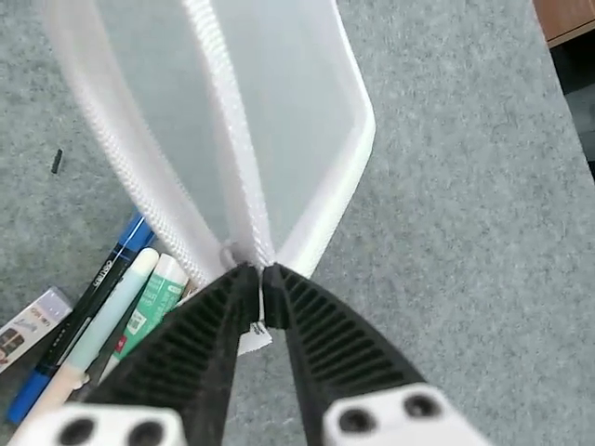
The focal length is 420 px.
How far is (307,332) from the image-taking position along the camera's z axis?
9.9cm

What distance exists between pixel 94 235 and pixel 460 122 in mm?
263

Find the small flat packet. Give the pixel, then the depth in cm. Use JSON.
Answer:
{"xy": [33, 323], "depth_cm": 20.0}

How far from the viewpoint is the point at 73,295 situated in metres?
0.220

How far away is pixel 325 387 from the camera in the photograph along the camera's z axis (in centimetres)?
8.3

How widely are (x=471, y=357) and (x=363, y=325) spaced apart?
0.261m

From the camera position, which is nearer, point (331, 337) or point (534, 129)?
point (331, 337)

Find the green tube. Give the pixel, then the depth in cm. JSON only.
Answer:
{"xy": [155, 299], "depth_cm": 22.0}

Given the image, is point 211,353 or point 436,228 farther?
point 436,228

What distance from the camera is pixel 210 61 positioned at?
9.9 centimetres

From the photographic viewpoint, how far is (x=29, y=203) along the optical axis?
21.3 centimetres

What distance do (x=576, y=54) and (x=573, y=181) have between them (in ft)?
3.610

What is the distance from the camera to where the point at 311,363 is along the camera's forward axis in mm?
90

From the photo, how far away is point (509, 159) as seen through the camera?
338 mm

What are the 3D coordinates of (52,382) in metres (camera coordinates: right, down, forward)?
(-0.118, 0.081, 0.208)

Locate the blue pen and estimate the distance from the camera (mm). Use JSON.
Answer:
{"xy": [111, 268], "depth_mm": 218}

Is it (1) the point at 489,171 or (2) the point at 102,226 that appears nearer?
(2) the point at 102,226

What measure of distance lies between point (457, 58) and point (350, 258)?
0.573 feet

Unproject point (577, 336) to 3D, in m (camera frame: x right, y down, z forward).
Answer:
(0.245, 0.103, 0.364)

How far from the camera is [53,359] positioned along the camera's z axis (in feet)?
0.683
